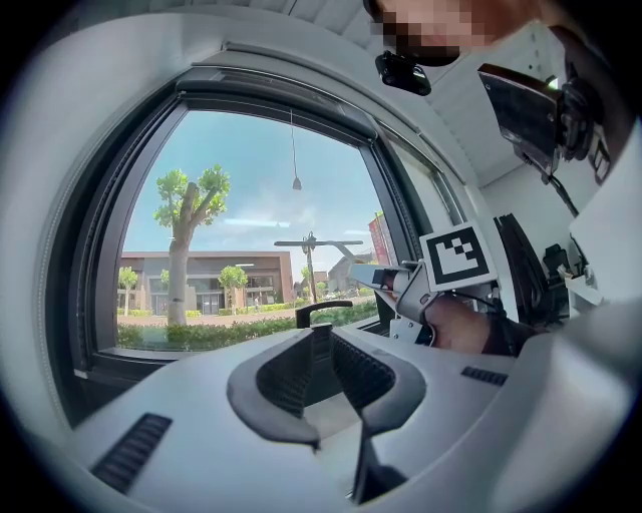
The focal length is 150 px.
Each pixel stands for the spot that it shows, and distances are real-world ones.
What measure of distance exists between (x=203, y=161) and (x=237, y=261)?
1.006 ft

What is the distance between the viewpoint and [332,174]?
50.4 cm

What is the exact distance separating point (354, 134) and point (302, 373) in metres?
0.786

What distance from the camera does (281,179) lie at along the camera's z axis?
0.403 meters

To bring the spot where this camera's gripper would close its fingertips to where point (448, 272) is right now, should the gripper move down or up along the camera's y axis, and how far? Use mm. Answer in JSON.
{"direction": "up", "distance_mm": 37}

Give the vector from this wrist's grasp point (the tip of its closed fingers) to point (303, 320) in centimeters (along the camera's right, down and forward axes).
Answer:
(-4.0, 7.1, 16.3)

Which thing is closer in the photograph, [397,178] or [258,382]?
[258,382]

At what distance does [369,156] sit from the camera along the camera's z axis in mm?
606

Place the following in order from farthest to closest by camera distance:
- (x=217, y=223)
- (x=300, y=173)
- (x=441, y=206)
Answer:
1. (x=441, y=206)
2. (x=300, y=173)
3. (x=217, y=223)

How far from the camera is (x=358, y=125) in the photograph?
0.547m

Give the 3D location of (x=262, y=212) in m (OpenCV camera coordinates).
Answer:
(-0.143, -0.103, 0.351)

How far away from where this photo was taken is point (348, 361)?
0.263ft

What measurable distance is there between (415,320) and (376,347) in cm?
10.3

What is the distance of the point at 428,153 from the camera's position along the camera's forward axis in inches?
39.45

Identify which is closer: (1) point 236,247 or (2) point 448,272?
(2) point 448,272

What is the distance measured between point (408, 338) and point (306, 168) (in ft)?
1.680

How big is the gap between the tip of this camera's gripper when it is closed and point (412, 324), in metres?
0.106

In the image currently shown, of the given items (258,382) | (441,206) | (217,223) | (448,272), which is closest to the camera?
(258,382)

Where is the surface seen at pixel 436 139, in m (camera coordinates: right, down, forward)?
(1.349, -1.340, 1.242)

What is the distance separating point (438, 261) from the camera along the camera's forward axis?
130 mm

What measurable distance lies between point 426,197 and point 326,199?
1387 mm

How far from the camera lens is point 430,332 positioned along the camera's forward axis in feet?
0.449

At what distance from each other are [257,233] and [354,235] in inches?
11.11

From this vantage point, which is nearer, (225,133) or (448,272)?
(448,272)

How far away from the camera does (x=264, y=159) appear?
396 mm

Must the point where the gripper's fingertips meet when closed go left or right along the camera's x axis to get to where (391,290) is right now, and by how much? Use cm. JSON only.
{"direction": "right", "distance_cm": 8.3}

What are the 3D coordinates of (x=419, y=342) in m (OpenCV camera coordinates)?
(0.112, 0.099, 0.139)
